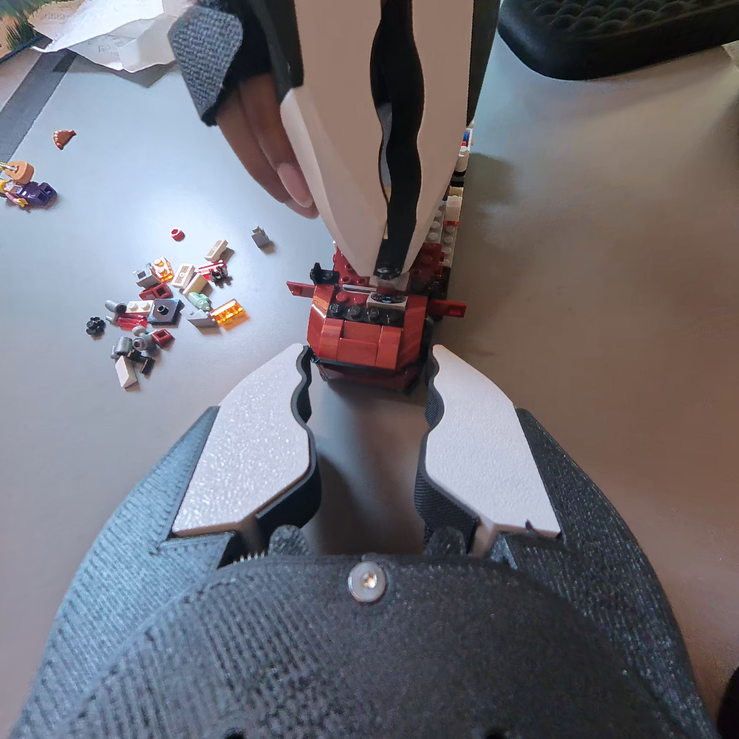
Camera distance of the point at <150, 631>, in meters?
0.044 m
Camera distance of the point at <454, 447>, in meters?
0.079 m
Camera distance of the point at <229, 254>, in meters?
0.200 m
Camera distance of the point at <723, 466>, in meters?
0.127 m
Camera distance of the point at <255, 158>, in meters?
0.115 m
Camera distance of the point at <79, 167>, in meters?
0.251 m
